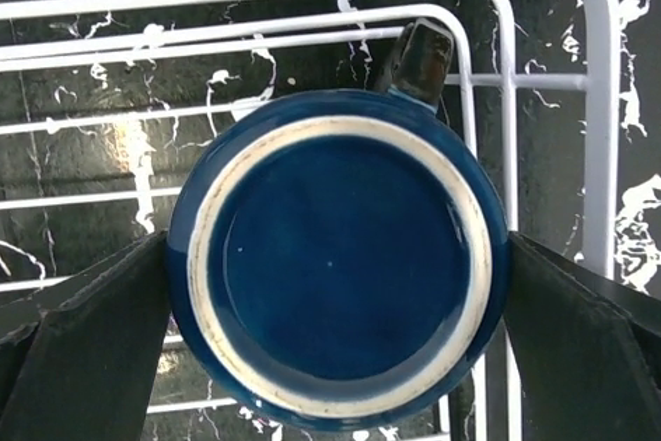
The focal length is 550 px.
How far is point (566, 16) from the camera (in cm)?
21.8
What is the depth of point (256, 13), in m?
0.21
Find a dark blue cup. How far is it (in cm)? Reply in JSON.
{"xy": [338, 237], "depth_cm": 12.9}
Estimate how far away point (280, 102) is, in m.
0.13
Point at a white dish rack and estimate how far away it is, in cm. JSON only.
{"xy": [366, 24], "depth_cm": 21.6}
